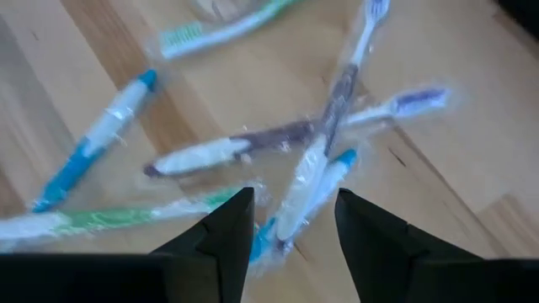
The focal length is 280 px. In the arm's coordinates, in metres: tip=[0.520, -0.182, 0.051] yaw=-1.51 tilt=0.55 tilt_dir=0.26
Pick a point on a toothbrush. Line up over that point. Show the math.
Toothbrush: at (197, 36)
Spot straight below the gripper: (298, 199)
Gap right in the image ≈ -0.067 m
Gap up in the image ≈ 0.108 m
Image right, in the arm's axes = (cos(yaw), sin(yaw)) = (cos(-1.51), sin(-1.51)) = (0.061, -0.998)
Image up, in the arm's axes = (-sin(yaw), cos(yaw)) = (0.998, 0.061)
Move = gap right · image right + gap up · image up = -0.067 · (0.061, -0.998) + 0.108 · (0.998, 0.061) = (0.104, 0.073) m
Target = tip + move = (0.520, -0.182) + (0.104, 0.073) = (0.624, -0.109) m
Distance to move = √(0.104² + 0.073²) = 0.127 m
Lined up to begin with (within 0.02 m)? 0.127 ≥ 0.02, so no
